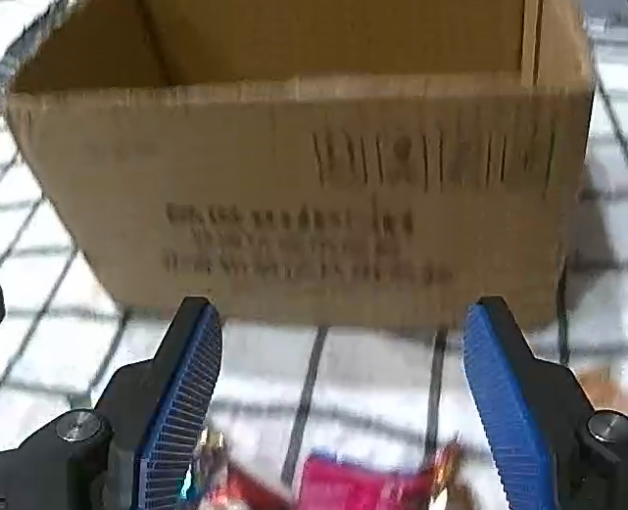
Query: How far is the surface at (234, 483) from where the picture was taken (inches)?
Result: 9.6 in
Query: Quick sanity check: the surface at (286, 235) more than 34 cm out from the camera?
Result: No
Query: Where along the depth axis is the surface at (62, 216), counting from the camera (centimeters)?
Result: 26.9 cm
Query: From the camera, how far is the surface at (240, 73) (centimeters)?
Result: 36.0 cm
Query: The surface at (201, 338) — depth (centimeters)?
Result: 11.1 cm
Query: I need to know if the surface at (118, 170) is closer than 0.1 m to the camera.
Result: No
